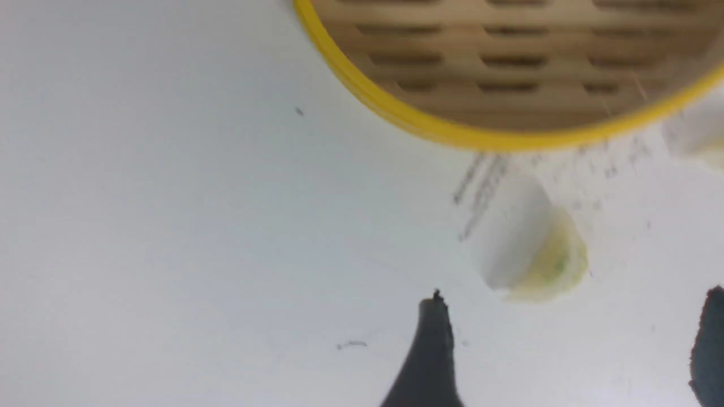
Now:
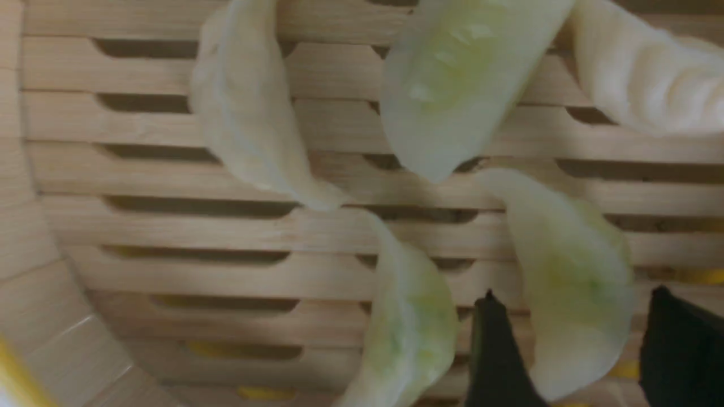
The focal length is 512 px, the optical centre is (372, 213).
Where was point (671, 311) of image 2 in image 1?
on the gripper
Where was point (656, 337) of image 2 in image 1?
on the gripper
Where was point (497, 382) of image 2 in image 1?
on the gripper
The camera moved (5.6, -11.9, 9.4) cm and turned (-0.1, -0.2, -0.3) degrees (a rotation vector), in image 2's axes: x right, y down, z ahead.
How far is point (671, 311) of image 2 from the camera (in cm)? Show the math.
Same point in image 1: it moves with the camera, so can't triangulate
Depth ≈ 10.0 cm
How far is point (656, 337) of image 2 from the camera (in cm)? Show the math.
Same point in image 1: it moves with the camera, so can't triangulate
Depth ≈ 10.1 cm
